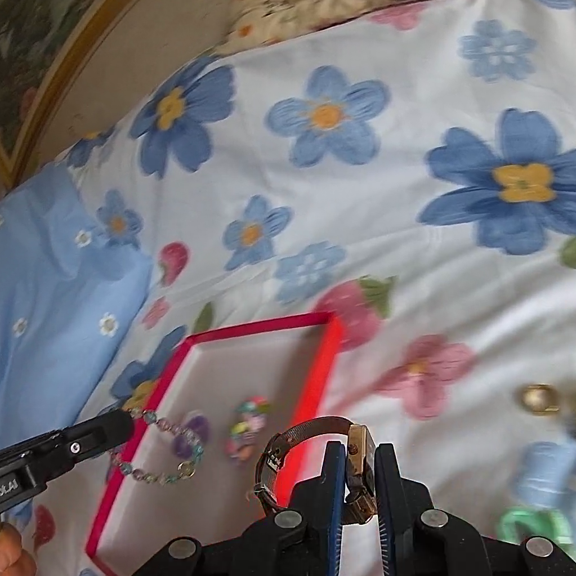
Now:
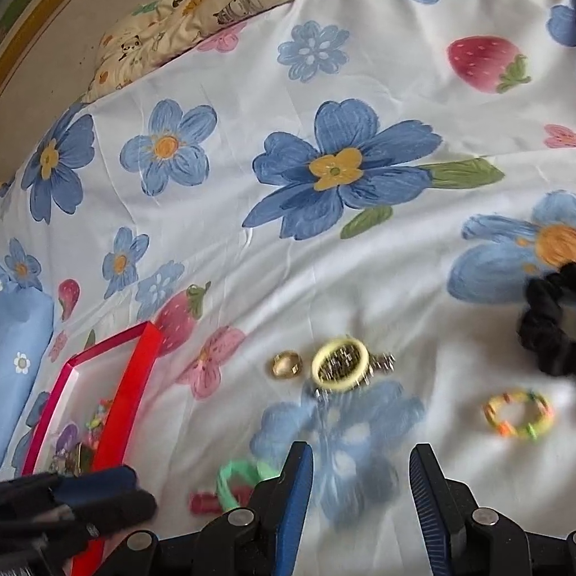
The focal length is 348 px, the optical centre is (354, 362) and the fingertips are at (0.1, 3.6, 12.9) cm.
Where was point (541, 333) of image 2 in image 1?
out of view
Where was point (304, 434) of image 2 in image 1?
[575, 479]
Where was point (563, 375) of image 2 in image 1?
out of view
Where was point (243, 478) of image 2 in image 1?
[532, 528]
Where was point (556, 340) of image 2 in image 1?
out of view
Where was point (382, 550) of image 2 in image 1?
out of view
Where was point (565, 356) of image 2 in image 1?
out of view
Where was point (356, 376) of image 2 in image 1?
out of view
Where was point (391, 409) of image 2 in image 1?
out of view
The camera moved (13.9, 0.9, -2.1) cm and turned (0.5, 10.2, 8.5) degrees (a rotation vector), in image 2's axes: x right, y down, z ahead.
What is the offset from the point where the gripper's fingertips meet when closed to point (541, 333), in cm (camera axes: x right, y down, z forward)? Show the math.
Match in image 1: out of view, so can't triangulate
Estimated depth ~ 15.7 cm
Right of the camera ~ 9.4 cm
Down from the camera ~ -1.5 cm
Offset = (right, down, depth) - fingertips = (9.4, -1.5, 15.7) - (0.1, 3.6, 12.9) = (9.3, -5.1, 2.8) cm
Would the fingertips close on that exact spot? no
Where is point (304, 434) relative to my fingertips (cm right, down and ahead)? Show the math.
Match in image 1: (575, 479)
Lens distortion: too large to triangulate
Estimated depth ~ 20.7 cm
Right of the camera ~ -3.1 cm
Down from the camera ~ 4.4 cm
Offset = (right, down, depth) - fingertips = (-3.1, 4.4, 20.7) - (0.1, 3.6, 12.9) = (-3.2, 0.8, 7.8) cm
Would the fingertips close on that exact spot? no
